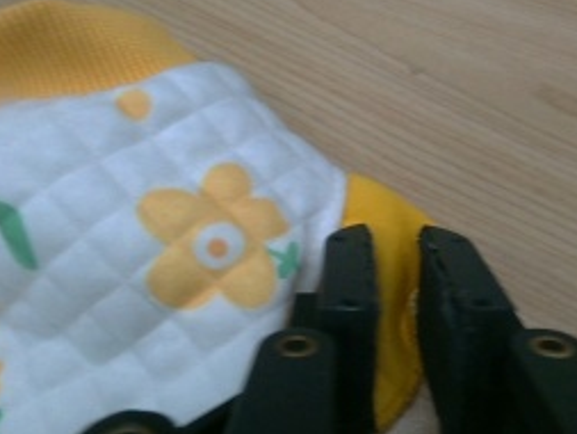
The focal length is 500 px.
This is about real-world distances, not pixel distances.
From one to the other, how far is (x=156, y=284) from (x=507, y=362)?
0.194 feet

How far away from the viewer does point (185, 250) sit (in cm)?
9.1

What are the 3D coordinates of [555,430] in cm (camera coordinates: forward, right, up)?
(5.1, 3.0, -2.4)

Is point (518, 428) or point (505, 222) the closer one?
point (518, 428)

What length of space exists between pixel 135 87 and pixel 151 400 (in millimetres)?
62

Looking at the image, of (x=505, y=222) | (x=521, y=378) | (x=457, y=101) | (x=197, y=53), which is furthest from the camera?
(x=197, y=53)

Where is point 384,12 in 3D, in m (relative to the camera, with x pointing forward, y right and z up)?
(0.157, 0.031, 0.065)

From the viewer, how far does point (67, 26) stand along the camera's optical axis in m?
0.110

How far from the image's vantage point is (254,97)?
0.120 m

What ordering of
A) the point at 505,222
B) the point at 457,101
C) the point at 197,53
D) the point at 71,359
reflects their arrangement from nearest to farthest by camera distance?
the point at 71,359
the point at 505,222
the point at 457,101
the point at 197,53

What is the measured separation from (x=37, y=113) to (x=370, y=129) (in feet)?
0.253

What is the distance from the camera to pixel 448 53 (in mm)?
144

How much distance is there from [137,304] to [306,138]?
0.217 feet

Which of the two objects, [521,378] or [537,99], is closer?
[521,378]

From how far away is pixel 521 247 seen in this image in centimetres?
10.9

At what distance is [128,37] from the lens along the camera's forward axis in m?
0.112

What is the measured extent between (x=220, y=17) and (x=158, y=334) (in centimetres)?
11.5

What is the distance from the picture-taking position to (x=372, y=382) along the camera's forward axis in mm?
73

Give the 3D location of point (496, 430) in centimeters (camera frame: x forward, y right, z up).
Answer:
(7.0, 3.1, -3.2)

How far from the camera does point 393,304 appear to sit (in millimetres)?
90

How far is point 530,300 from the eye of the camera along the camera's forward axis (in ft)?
0.336

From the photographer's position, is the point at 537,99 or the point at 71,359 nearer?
the point at 71,359
